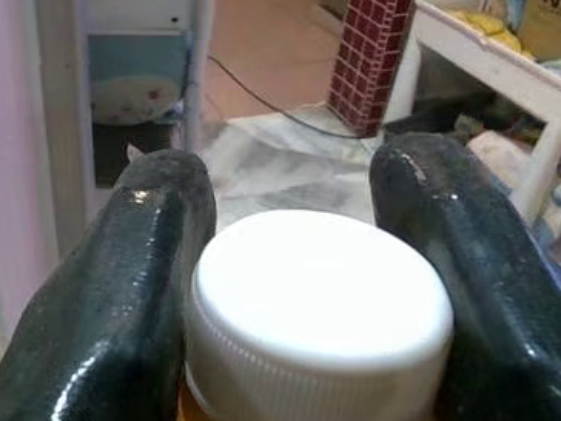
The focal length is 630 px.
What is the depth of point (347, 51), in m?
1.628
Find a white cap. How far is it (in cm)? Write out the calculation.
Position in the image: (318, 310)
Endpoints: (187, 302), (441, 375)
Apparent size = sqrt((441 - 187)^2 + (375 - 302)^2) = 264 px
Actual size ≈ 2.7 cm
Distance from the camera = focal length * actual size / apparent size = 630 * 2.7 / 264 = 6.4 cm
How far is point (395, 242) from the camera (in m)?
0.074
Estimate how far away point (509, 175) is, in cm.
133.2
